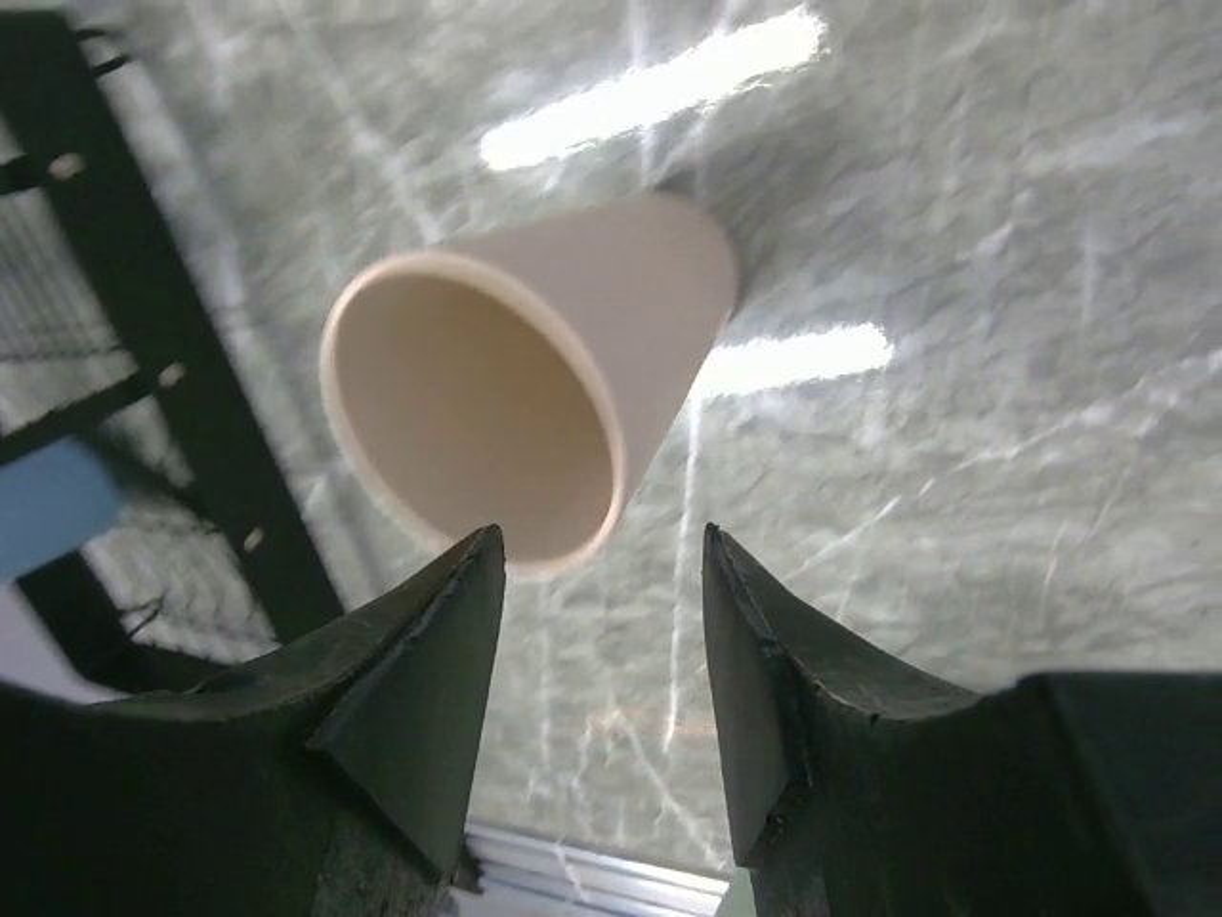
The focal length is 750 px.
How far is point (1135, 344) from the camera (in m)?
0.225
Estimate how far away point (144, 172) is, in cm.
34.1
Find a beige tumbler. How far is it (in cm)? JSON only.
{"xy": [510, 371], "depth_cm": 24.6}
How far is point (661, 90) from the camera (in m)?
0.248
